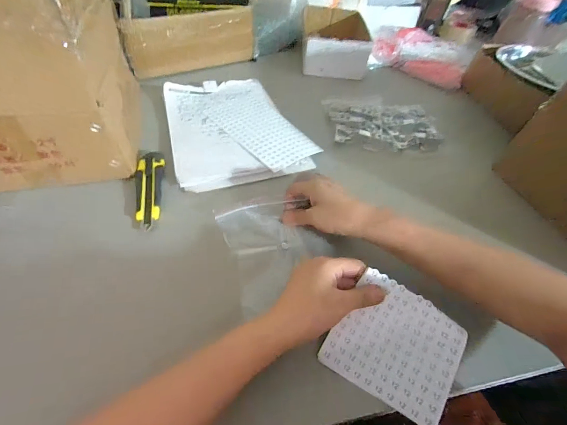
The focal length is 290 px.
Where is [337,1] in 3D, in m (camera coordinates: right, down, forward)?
(0.171, -0.669, 0.914)

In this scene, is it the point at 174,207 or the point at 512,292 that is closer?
the point at 512,292

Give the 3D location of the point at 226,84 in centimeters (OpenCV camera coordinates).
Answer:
(-13.2, -29.7, 66.8)

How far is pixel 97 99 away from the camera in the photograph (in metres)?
0.375

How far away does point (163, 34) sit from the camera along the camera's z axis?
2.075ft

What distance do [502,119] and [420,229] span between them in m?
0.576

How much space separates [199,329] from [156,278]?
9.3 centimetres

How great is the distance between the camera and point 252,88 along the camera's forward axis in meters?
0.663

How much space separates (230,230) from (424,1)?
1.067 metres

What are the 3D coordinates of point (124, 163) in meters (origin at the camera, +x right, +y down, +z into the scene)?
(-0.246, -0.076, 0.446)

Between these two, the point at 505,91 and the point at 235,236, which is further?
the point at 505,91

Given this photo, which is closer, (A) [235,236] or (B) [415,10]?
(A) [235,236]

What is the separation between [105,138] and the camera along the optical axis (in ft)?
1.351

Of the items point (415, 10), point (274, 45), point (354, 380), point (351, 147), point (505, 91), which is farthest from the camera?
point (415, 10)

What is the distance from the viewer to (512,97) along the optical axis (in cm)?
65.1

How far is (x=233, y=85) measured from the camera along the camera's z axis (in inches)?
26.23

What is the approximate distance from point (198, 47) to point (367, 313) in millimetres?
708

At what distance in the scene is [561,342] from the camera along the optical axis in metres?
0.283

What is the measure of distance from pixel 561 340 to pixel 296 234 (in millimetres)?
304

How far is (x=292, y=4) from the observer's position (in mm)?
793

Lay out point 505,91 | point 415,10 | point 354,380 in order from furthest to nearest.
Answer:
point 415,10
point 505,91
point 354,380

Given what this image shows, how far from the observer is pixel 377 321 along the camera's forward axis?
0.325 metres

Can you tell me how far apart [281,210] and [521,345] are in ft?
1.269
